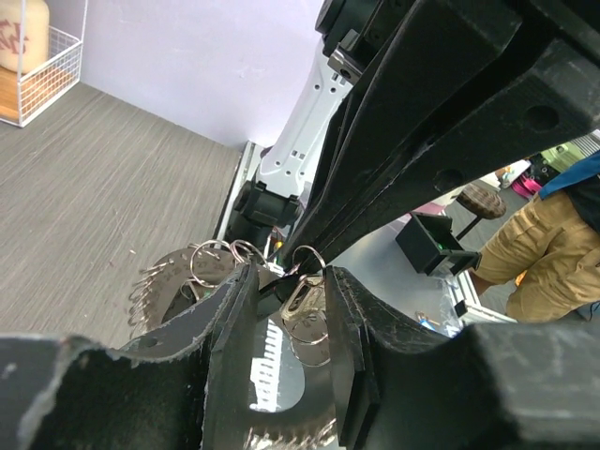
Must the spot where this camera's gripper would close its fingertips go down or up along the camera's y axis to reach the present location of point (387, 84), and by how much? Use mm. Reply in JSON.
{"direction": "up", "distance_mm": 58}

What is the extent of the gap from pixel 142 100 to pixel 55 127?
19.5 centimetres

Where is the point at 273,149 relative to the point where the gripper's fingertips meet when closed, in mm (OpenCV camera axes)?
(-32, -118, 324)

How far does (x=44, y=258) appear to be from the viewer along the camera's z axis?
44.2cm

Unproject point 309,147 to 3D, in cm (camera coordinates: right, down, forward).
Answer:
(1.1, -9.8, 45.5)

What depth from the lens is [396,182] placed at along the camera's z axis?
0.401 feet

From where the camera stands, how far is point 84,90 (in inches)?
27.57

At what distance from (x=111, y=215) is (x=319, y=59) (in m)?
0.364

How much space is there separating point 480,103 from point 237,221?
494 millimetres

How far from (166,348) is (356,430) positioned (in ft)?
0.148

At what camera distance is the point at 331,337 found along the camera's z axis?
0.125 meters

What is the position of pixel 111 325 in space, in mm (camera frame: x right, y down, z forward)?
(-220, 115, 424)

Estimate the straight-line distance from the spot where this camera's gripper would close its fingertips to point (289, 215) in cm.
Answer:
37.6

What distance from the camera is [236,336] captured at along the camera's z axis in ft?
0.296

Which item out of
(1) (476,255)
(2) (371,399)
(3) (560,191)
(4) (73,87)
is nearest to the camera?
(2) (371,399)

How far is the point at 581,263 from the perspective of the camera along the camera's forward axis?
3.489 feet

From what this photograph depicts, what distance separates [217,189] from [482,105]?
619 mm

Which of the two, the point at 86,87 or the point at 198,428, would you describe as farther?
the point at 86,87

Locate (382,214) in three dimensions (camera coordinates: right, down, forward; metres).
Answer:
(0.029, -0.005, 0.132)

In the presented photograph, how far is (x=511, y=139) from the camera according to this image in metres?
0.097

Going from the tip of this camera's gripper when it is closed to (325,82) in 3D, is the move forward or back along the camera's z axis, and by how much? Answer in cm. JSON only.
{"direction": "forward", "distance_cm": 25.3}

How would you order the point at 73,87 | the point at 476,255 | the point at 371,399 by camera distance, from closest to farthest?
the point at 371,399
the point at 73,87
the point at 476,255

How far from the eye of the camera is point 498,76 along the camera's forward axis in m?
0.092

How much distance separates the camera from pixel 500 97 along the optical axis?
9.0cm

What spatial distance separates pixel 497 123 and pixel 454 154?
16 mm

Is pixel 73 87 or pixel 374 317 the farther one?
pixel 73 87

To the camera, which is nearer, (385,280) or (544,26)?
(544,26)
